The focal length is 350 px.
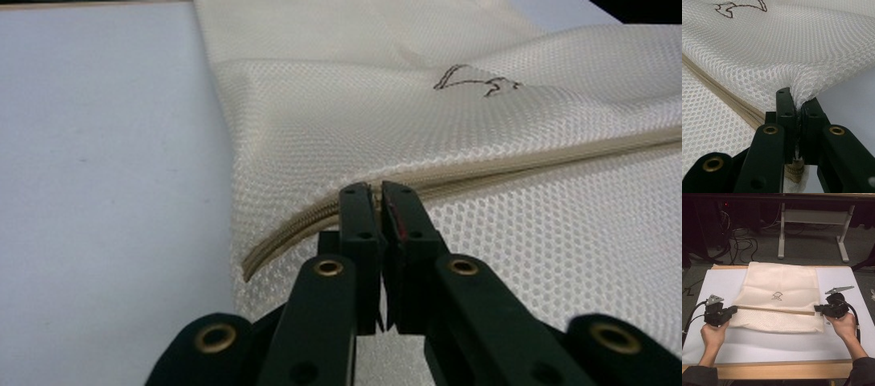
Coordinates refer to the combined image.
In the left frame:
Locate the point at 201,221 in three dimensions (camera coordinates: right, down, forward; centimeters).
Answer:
(-8.1, 1.7, 20.3)

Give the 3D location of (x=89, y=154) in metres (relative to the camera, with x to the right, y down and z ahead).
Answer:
(-0.156, -0.024, 0.214)

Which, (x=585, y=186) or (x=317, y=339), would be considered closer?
(x=317, y=339)

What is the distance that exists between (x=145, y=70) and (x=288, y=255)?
224 millimetres

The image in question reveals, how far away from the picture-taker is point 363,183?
11.7cm

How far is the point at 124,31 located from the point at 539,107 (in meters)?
0.316

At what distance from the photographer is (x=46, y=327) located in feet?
0.521

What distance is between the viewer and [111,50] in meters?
0.270

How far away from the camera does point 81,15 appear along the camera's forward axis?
0.288 meters

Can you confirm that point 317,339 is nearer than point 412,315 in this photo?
Yes

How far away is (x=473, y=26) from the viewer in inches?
16.06

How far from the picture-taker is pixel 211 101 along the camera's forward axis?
258mm

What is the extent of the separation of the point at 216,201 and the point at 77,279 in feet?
0.260

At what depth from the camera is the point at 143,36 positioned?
0.286m

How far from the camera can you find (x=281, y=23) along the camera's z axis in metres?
0.330

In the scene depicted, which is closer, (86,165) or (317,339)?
(317,339)

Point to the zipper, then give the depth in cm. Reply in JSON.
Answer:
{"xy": [514, 167], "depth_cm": 16.9}

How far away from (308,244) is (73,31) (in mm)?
291
